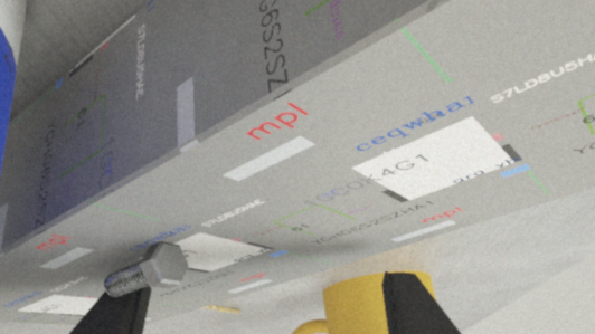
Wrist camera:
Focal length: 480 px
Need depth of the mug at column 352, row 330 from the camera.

0.313m, roughly.

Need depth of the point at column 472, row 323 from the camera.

0.666m, roughly.

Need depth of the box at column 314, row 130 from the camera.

0.072m, roughly.

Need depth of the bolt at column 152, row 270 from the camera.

0.103m, roughly.

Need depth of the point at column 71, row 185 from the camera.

0.091m, roughly.

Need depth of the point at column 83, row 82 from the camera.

0.101m, roughly.

